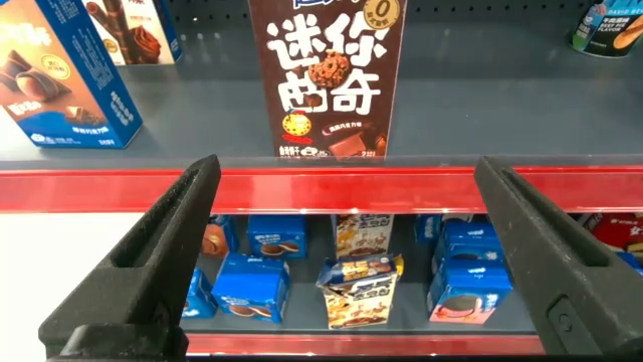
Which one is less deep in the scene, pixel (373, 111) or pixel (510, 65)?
pixel (373, 111)
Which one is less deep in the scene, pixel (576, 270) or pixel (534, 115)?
pixel (576, 270)
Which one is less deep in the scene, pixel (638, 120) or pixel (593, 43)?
pixel (638, 120)
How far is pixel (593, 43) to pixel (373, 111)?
around 32.7 centimetres
